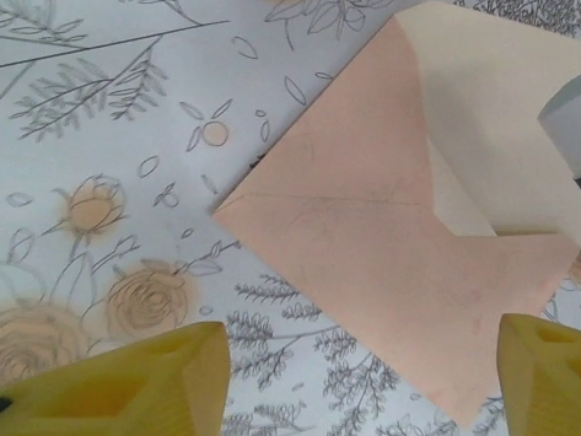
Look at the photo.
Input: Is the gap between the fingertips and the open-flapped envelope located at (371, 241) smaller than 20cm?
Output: yes
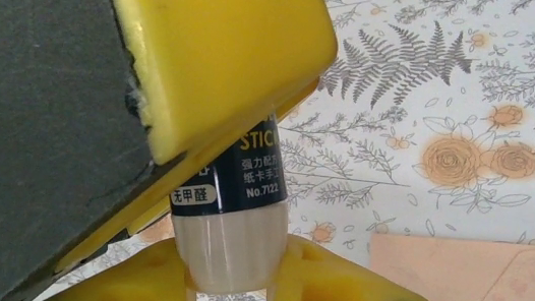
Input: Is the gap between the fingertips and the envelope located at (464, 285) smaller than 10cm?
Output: no
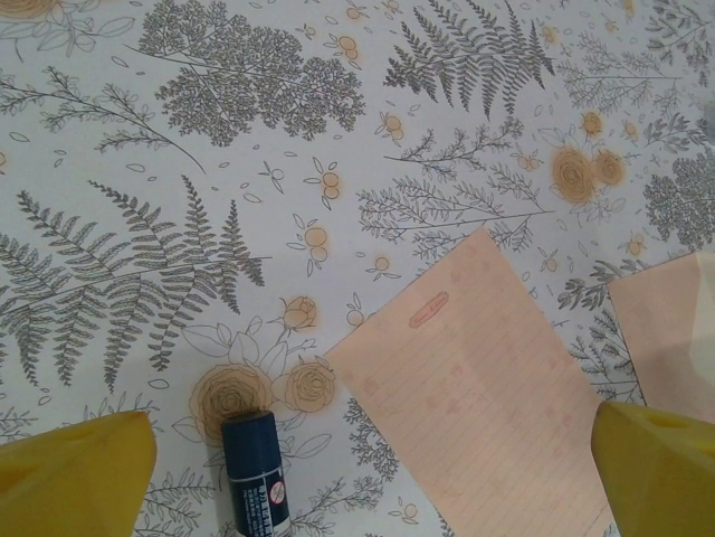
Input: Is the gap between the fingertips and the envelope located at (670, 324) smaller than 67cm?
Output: yes
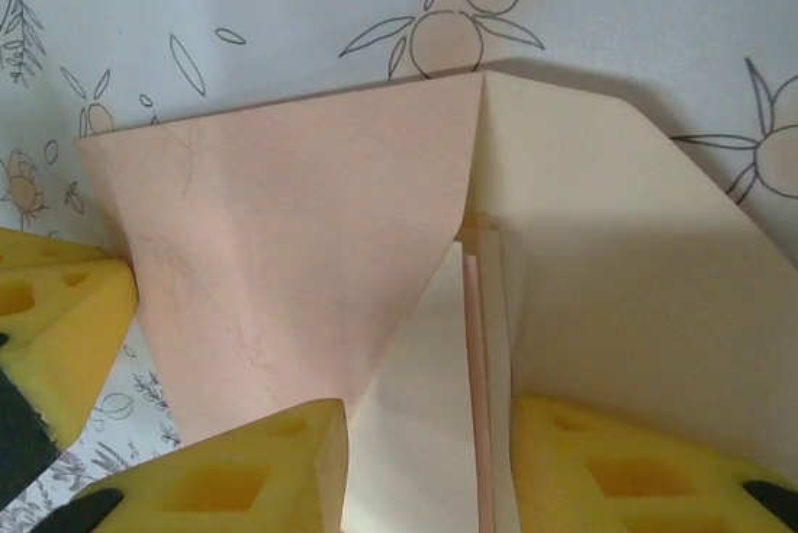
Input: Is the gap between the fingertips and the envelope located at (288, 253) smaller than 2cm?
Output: no
